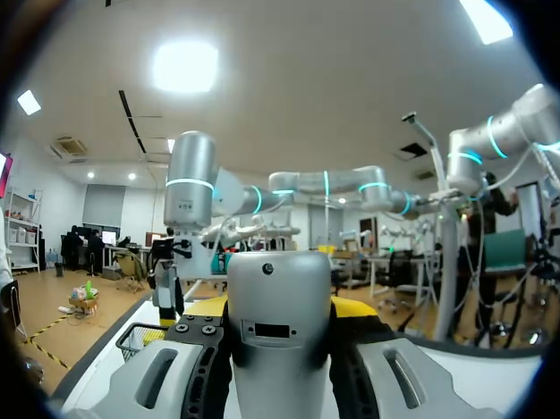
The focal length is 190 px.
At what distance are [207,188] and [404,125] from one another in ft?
9.467

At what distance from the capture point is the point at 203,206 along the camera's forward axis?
323mm

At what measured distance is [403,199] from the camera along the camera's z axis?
744 mm

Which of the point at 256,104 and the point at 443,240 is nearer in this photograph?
the point at 443,240

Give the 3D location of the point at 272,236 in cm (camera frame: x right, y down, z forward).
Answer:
(-8.8, 31.0, 217.9)

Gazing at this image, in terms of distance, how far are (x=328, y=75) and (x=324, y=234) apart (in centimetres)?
425.1

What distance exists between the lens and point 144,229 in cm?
404.6

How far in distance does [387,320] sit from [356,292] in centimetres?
161.9

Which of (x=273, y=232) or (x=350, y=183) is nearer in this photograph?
(x=350, y=183)

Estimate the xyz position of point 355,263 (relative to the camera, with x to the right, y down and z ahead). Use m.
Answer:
(1.915, 1.350, 4.402)

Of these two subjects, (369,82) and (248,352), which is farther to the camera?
(369,82)

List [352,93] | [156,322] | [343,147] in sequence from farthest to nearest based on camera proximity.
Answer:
1. [343,147]
2. [352,93]
3. [156,322]

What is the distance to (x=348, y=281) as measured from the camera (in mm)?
3867

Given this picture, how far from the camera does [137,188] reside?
4228mm

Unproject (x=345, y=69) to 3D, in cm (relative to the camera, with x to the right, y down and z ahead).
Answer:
(64.8, -142.7, 143.8)

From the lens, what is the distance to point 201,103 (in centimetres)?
195.5

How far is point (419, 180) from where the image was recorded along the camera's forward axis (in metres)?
4.001

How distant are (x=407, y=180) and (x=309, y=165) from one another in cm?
268.4

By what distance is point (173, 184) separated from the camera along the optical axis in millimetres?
305

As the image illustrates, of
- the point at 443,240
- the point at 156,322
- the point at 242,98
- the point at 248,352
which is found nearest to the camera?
the point at 248,352

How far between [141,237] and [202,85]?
4185mm

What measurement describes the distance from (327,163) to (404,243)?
7.623 feet

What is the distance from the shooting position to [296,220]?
4976 mm
